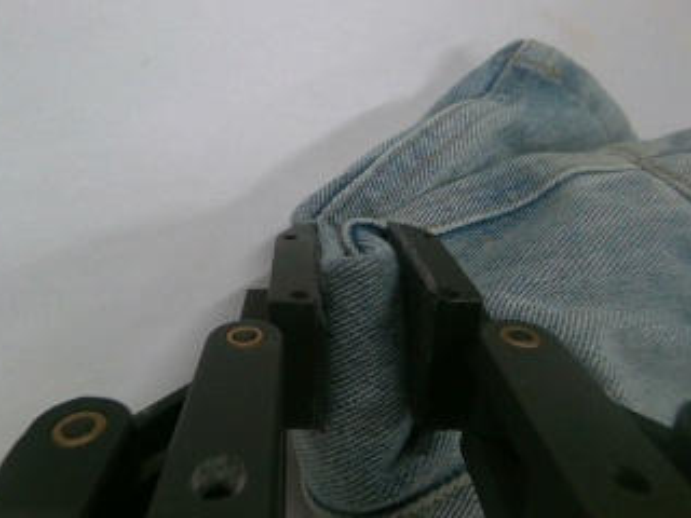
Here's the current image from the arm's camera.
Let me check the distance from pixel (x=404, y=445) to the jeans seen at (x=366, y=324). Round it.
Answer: roughly 1 in
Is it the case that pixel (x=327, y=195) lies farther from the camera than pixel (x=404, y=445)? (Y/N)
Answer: Y
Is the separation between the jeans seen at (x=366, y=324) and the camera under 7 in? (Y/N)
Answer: Y
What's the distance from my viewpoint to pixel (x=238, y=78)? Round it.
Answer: roughly 5 in
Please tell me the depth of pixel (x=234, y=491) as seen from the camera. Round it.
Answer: roughly 2 in
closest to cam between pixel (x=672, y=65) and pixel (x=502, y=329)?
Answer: pixel (x=502, y=329)
